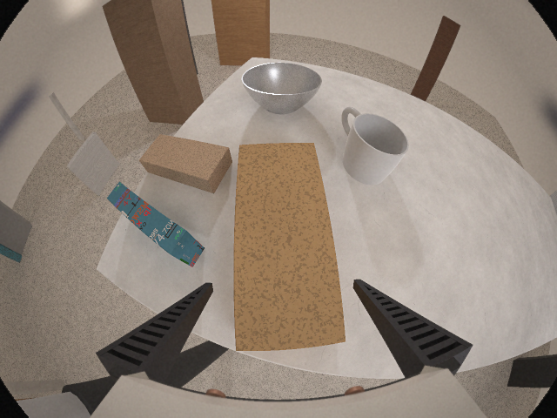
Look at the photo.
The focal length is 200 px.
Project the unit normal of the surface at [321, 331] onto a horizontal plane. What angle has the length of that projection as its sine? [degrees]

about 0 degrees

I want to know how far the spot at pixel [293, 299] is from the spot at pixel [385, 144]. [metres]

about 0.241 m

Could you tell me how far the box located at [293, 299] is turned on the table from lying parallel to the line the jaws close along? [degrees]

about 88 degrees

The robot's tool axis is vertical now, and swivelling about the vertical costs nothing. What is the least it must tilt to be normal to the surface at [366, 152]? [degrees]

about 90 degrees

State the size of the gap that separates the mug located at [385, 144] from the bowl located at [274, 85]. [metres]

about 0.050 m

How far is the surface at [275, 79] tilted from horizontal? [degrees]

about 58 degrees

